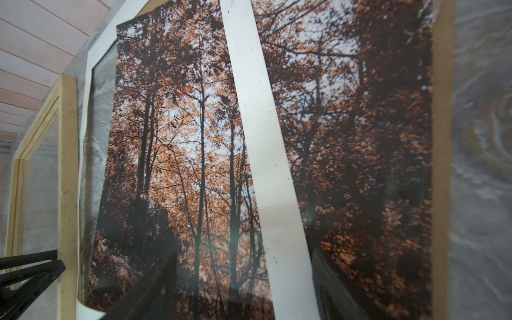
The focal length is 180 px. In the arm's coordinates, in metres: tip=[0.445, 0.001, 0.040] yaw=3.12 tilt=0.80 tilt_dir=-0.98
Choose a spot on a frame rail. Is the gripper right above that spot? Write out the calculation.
Frame rail: at (68, 166)
Where the gripper would land: (259, 247)
Offset right in the picture ~ -0.316 m
Offset up in the picture ~ 0.067 m
Picture right, in the arm's axes = (cos(yaw), sin(yaw)) = (cos(3.12), sin(3.12)) = (-1.000, 0.022)
Picture up, in the arm's axes = (-sin(yaw), cos(yaw)) = (-0.022, -1.000)
Move = offset right * picture right + offset up * picture up = -0.316 * (-1.000, 0.022) + 0.067 * (-0.022, -1.000) = (0.315, -0.074) m
New position = tip + move = (0.445, 0.001) + (0.315, -0.074) = (0.760, -0.073) m
Length of the move = sqrt(0.315**2 + (-0.074)**2) = 0.324 m
Lined up (within 0.02 m)? 0.324 >= 0.02, so no
